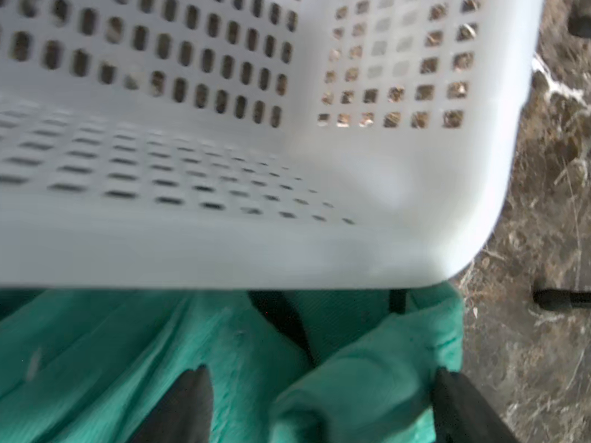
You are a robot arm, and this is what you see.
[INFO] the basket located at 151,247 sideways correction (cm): 3.8 to the left
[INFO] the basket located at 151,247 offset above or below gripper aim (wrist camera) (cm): 4.1 up
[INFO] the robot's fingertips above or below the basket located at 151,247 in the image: below
